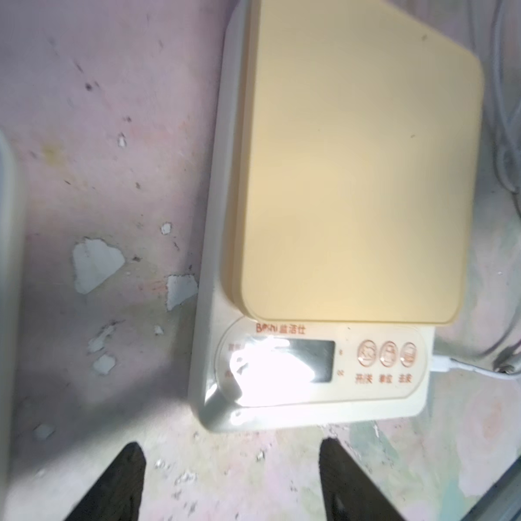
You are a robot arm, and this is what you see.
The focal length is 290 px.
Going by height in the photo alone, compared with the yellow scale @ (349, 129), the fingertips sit lower.
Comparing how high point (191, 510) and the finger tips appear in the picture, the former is lower.
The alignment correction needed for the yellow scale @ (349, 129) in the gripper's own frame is 0.046 m right and 0.085 m up.
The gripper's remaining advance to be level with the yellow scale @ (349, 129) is 0.064 m.
